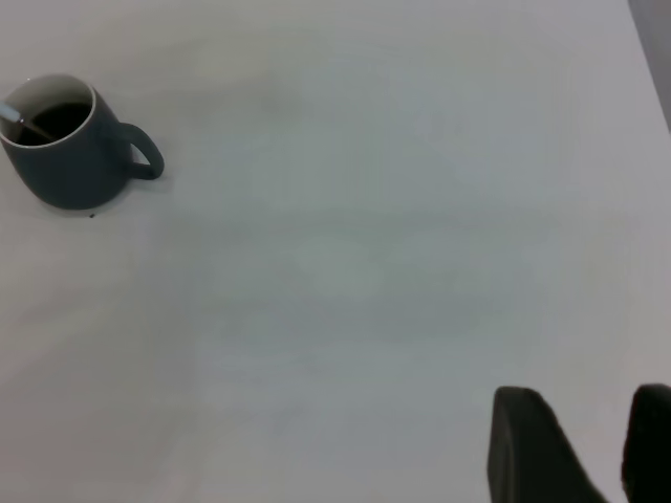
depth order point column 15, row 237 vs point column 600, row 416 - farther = Point column 15, row 237
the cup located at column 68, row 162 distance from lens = 516 millimeters
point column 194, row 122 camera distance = 612 millimeters
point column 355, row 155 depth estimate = 590 millimeters
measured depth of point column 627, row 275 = 523 millimeters
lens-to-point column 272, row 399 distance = 476 millimeters
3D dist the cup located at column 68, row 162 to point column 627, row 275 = 460 millimeters
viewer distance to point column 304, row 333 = 501 millimeters
